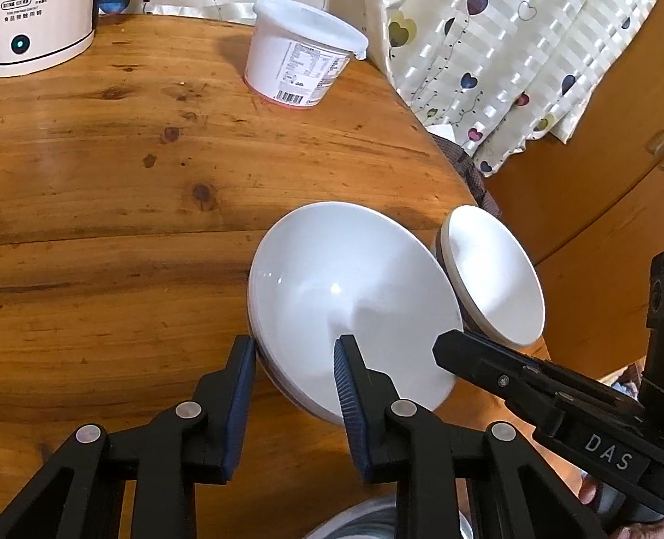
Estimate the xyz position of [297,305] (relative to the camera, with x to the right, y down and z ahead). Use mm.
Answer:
(-17, 18, 161)

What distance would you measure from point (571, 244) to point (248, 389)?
0.986 m

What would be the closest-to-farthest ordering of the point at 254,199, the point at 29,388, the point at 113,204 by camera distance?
the point at 29,388 → the point at 113,204 → the point at 254,199

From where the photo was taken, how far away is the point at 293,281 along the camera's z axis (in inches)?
6.35

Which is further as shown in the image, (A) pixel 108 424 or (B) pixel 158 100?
(B) pixel 158 100

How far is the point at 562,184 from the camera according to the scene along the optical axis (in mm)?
768

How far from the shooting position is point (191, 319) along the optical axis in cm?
16.7

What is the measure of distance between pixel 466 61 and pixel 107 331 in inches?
34.50

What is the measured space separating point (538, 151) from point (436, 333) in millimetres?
920

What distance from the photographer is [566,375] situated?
0.494 feet

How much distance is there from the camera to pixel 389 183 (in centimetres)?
31.6

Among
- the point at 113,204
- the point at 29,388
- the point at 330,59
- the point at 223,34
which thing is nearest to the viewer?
the point at 29,388

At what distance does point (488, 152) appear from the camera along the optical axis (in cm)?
85.4

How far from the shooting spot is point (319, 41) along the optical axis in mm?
236

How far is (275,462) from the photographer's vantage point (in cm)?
15.0

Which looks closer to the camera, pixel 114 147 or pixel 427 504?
pixel 427 504

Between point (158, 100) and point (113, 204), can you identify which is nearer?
point (113, 204)

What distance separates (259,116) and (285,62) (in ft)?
0.187

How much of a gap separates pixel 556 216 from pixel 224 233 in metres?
0.945

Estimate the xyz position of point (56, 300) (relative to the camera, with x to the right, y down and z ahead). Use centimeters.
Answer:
(-14.3, 1.8, 13.2)

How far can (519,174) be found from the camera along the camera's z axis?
2.858ft

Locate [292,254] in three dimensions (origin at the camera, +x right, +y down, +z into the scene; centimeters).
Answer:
(-1.9, -0.7, 15.8)

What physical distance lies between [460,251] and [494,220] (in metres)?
0.049
